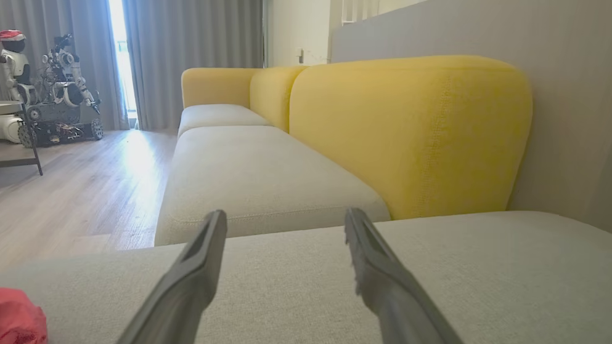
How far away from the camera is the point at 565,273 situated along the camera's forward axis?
412 mm

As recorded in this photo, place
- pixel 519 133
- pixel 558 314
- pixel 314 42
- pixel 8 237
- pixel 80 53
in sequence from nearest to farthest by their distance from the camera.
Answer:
1. pixel 558 314
2. pixel 519 133
3. pixel 8 237
4. pixel 314 42
5. pixel 80 53

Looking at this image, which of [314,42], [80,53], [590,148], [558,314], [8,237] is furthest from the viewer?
[80,53]

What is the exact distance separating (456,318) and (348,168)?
747mm

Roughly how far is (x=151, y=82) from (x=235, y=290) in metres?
3.61

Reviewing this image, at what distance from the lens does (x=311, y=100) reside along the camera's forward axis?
137.1 cm

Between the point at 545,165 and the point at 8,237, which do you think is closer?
the point at 545,165

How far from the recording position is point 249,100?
109.50 inches

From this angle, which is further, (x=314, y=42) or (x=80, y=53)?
(x=80, y=53)

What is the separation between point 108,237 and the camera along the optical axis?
112.9 cm

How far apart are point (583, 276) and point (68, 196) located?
6.515 feet

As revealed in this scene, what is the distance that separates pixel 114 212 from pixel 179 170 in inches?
28.89

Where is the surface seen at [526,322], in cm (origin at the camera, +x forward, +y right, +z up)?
(31.9, 23.5, -16.0)

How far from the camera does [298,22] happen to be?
2393mm

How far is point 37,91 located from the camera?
2.72 metres

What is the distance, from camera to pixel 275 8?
9.942ft

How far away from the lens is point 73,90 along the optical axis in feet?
8.97

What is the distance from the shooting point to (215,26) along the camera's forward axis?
134.38 inches

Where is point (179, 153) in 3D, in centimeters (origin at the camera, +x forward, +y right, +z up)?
(109.0, -46.9, 6.9)

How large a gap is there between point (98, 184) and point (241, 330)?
1800 mm

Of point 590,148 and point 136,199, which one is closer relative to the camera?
point 590,148

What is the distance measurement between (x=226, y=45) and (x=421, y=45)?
2.87 meters

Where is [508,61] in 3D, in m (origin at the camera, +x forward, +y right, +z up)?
(0.850, 0.540, 0.295)
